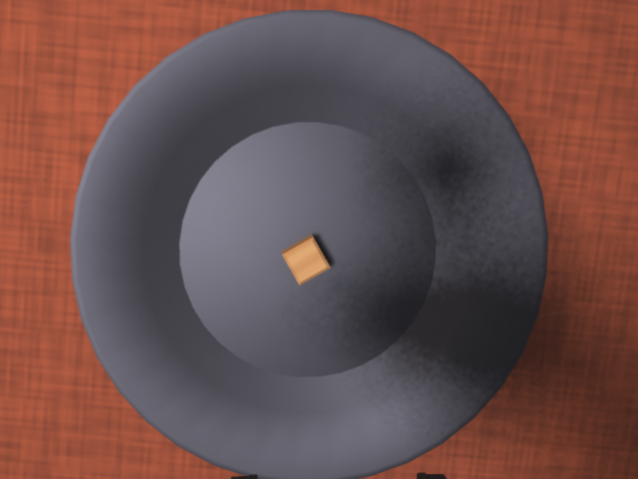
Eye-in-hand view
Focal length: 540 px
What's the distance from my viewpoint to the plate located at (281, 175)?
A: 28.4 centimeters
B: 40.2 centimeters
Answer: A: 28.4 centimeters
What is the true 3D distance from pixel (629, 252) to the plate located at (281, 175)?
A: 19.2 centimeters
B: 33.4 centimeters
Answer: A: 19.2 centimeters
distance from camera to pixel (601, 73)?
A: 29.4 centimeters
B: 20.9 centimeters
C: 14.9 centimeters
D: 41.3 centimeters
Answer: A: 29.4 centimeters
camera to pixel (13, 423) distance pls
A: 29.1 centimeters
B: 60.4 centimeters
C: 6.8 centimeters
D: 14.1 centimeters
Answer: A: 29.1 centimeters
how far away is the block located at (305, 259) from the camera in this shot
A: 57.4 centimeters
B: 27.1 centimeters
Answer: B: 27.1 centimeters
